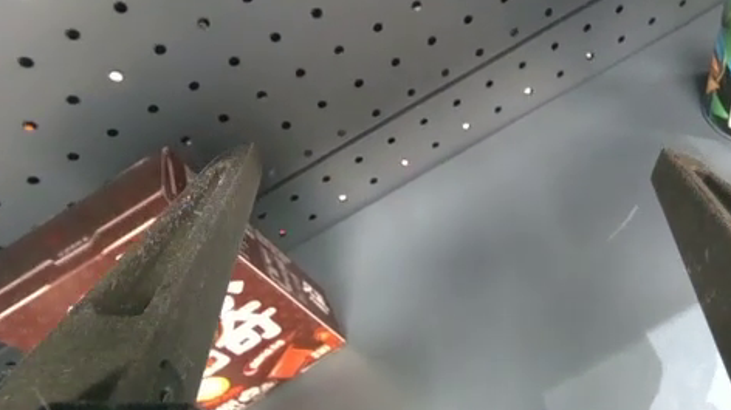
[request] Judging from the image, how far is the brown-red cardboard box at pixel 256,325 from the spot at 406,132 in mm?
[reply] approx 153 millimetres
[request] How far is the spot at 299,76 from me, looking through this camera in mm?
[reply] 289 millimetres from the camera.
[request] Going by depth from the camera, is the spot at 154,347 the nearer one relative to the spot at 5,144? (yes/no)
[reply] yes
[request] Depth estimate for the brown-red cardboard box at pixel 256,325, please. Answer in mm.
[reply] 268 millimetres, roughly.
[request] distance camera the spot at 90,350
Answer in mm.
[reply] About 75 millimetres from the camera.
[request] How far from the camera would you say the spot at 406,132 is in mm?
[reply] It's 335 millimetres away.
